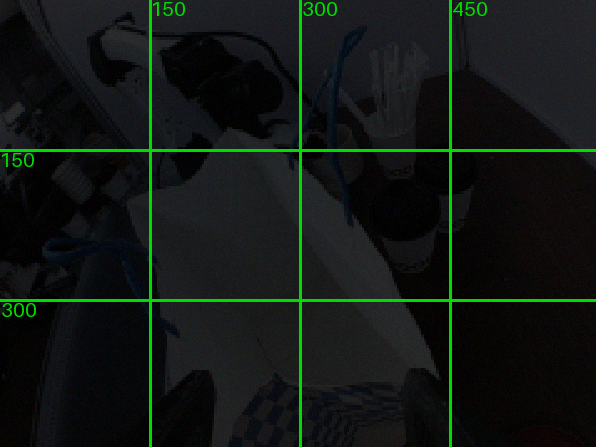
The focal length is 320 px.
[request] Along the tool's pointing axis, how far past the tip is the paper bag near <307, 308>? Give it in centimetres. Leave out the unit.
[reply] 30.1
